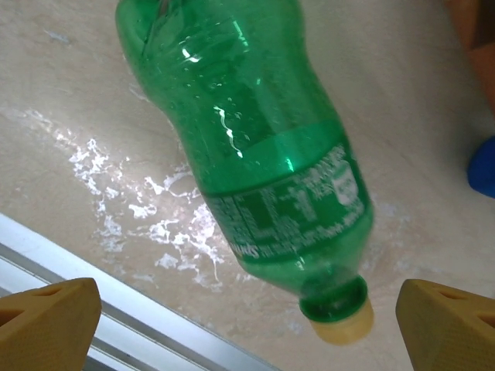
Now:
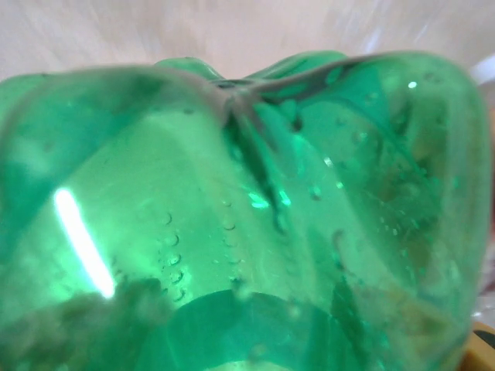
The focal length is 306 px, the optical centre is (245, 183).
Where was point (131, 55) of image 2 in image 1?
out of view
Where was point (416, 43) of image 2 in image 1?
out of view
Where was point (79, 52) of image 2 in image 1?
out of view
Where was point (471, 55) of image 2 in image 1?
out of view
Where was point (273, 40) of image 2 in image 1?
out of view
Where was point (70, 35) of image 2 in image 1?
out of view
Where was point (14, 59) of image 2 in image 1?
out of view
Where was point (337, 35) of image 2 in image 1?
out of view
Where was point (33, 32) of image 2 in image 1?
out of view
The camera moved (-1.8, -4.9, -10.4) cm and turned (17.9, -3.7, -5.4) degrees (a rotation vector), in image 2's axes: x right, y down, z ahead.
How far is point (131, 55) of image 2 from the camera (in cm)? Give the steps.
Match in image 1: out of view, so can't triangulate
Estimated depth ~ 26.6 cm
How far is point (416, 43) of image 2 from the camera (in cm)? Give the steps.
Match in image 1: out of view, so can't triangulate
Estimated depth ~ 24.8 cm
